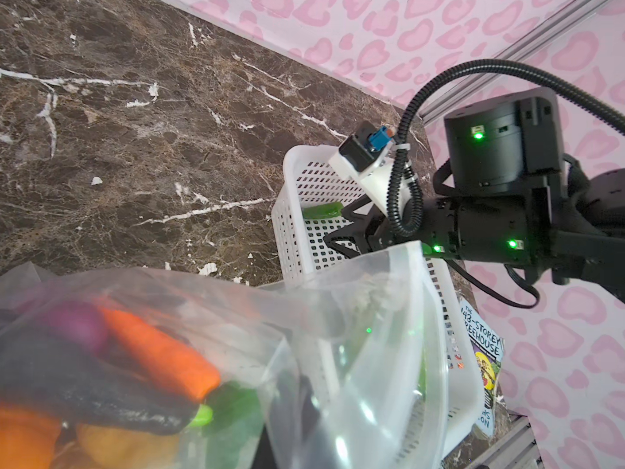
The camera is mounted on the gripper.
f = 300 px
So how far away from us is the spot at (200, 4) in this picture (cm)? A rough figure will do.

Around 47 cm.

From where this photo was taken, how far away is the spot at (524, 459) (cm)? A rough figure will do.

64 cm from the camera.

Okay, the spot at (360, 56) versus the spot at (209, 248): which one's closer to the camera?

The spot at (209, 248) is nearer the lens.

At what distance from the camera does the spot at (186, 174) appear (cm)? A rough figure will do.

Looks like 36 cm.

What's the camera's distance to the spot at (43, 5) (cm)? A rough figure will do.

Roughly 31 cm.

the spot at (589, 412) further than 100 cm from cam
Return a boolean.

false

